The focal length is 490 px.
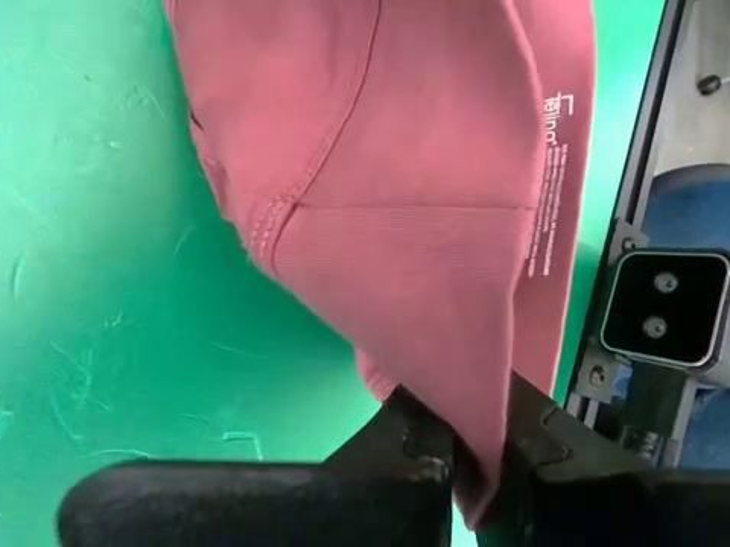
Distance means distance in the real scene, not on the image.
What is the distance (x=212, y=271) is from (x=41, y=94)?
0.184 ft

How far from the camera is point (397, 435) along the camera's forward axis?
64 mm

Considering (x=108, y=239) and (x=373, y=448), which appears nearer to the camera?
(x=373, y=448)

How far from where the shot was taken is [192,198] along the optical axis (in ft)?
0.44

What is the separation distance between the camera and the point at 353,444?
0.06 meters

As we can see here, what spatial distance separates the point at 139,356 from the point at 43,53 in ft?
0.25

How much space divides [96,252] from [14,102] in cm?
3.8

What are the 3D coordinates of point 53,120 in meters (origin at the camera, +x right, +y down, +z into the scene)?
(-0.073, -0.036, 0.120)

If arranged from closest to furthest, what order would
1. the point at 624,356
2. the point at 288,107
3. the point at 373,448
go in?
the point at 373,448 → the point at 288,107 → the point at 624,356

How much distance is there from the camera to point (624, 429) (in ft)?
0.54

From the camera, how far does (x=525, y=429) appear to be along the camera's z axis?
0.07 meters

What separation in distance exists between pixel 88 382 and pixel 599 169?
8.00 inches

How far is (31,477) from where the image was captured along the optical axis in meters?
0.12

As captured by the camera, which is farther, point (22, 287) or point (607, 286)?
point (607, 286)

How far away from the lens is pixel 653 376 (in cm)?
15.9

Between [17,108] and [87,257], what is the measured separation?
0.04 metres

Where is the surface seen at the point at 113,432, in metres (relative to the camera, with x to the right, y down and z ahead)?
(-0.063, 0.040, 0.126)

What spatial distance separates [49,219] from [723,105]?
190.8 cm

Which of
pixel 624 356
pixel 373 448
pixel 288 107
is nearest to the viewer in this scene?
pixel 373 448

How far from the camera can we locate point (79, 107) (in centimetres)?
12.2

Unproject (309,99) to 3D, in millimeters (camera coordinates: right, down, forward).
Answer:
(-11, -37, 105)

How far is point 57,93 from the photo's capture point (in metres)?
0.12

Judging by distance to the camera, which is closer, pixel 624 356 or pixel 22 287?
pixel 22 287
